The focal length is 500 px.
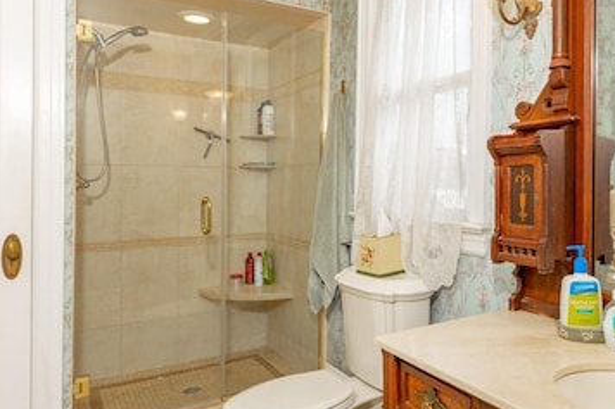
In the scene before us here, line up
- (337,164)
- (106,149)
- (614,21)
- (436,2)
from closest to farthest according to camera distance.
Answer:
(614,21), (436,2), (337,164), (106,149)

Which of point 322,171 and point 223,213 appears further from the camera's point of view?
point 223,213

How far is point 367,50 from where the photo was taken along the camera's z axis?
2.42 m

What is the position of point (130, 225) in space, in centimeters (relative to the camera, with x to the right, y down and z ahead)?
(-101, 12, 325)

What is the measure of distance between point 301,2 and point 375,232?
137 cm

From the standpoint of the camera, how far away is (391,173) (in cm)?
220

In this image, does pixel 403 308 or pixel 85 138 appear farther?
pixel 85 138

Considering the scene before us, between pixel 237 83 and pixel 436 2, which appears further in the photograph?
pixel 237 83

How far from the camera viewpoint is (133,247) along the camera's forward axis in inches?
129

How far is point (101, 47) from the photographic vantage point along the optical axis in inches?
117

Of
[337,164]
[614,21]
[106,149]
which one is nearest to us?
[614,21]

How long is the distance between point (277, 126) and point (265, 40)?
520mm

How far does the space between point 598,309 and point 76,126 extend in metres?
2.32

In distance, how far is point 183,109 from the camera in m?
3.24

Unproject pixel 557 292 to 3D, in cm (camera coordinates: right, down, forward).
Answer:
(74, 26, 140)

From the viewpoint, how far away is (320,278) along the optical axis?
8.70 ft

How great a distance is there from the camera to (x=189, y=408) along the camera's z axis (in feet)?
8.96

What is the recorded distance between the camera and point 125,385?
310 cm

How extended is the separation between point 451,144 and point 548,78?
502 millimetres

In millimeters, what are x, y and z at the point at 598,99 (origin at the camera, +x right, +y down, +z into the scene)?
(815, -295, 1277)

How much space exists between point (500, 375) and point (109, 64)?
279cm

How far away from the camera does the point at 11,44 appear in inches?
87.8

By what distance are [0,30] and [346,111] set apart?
1.48m
